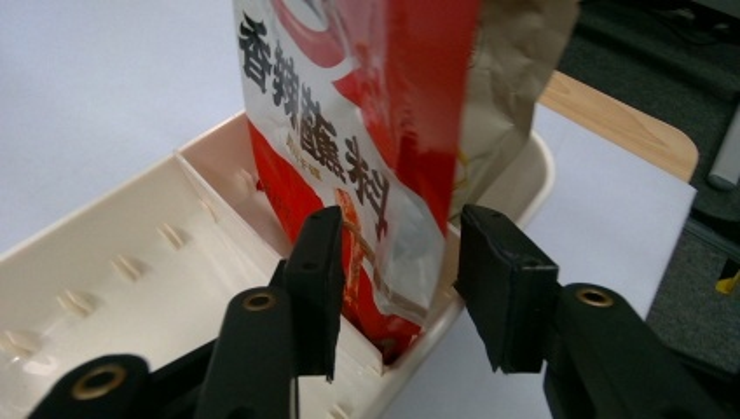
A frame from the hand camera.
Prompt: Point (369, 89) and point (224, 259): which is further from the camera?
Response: Point (224, 259) is further away.

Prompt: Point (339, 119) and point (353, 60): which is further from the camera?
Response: Point (339, 119) is further away.

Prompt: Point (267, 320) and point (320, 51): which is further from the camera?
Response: Point (320, 51) is further away.

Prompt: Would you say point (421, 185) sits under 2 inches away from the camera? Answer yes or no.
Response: No.

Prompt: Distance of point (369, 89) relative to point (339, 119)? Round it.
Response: Around 1 inch, point to point.

